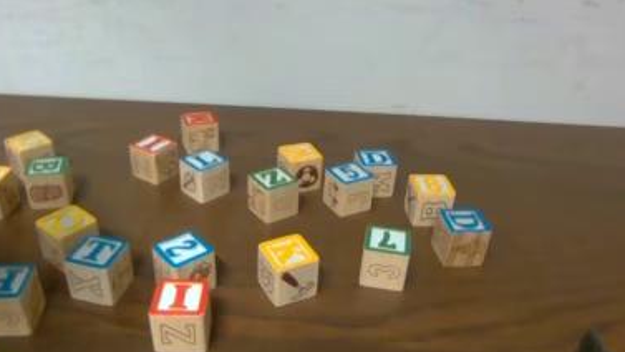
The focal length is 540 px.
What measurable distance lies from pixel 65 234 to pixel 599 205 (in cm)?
42.8

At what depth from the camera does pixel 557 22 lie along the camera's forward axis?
575mm

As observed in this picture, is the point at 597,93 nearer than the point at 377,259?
No

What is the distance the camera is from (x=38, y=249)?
368 mm

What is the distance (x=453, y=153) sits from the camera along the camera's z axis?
21.40 inches

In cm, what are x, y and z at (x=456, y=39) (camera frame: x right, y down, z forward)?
(15.2, -14.3, 58.3)

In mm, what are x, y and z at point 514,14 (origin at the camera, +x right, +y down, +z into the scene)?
(207, -165, 571)

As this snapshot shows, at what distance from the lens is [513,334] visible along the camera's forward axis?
0.328 m

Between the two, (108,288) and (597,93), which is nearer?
(108,288)

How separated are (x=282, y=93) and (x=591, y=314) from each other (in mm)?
386

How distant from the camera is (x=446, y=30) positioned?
0.578m

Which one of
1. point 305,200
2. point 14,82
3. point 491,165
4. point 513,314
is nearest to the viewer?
point 513,314

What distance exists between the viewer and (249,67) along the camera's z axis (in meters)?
0.598

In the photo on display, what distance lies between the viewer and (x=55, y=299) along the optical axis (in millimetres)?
328

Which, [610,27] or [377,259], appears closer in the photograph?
[377,259]

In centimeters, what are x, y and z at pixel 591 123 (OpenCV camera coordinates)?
(31.8, -5.9, 62.9)

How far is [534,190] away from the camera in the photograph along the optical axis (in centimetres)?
48.9

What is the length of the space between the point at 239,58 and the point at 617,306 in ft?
1.393

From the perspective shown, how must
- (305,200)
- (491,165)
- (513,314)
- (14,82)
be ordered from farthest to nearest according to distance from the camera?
(14,82) → (491,165) → (305,200) → (513,314)

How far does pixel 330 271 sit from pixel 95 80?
388mm

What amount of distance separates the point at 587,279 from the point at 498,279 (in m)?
0.065

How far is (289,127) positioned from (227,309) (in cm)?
27.8

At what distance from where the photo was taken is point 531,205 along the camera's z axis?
465 mm
